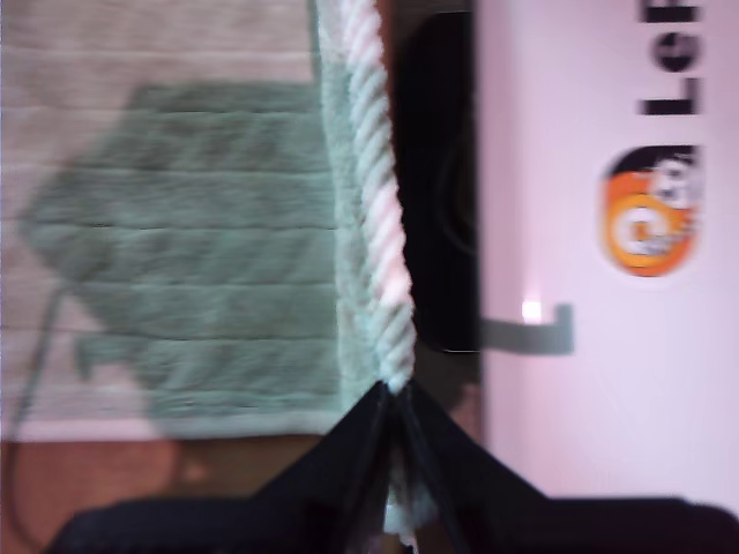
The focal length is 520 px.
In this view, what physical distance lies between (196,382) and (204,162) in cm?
8.6

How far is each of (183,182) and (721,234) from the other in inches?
8.03

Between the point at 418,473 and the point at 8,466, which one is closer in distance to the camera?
the point at 418,473

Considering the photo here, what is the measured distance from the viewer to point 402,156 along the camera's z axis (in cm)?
19.9

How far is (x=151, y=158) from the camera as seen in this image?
0.200m

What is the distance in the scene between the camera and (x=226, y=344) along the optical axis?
0.206m

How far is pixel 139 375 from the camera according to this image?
20.5cm

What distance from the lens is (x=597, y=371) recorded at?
0.204 metres

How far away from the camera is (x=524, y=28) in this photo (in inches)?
7.52

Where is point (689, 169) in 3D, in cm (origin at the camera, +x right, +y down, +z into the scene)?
(11.5, -4.2, 19.3)

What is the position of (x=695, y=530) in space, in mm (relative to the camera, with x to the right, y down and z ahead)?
(32, 25, 52)

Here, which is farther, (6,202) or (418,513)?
(6,202)

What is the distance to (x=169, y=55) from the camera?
19.7cm

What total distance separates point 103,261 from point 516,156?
16.2 centimetres

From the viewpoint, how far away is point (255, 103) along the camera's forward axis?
0.202 metres

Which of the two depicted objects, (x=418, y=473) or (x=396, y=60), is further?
(x=396, y=60)

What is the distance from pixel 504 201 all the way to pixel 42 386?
0.192m

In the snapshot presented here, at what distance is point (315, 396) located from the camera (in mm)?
207

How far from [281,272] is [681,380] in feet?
0.530

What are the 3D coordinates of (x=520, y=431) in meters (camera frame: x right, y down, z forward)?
(0.057, 0.059, 0.211)

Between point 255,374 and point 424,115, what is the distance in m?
0.119
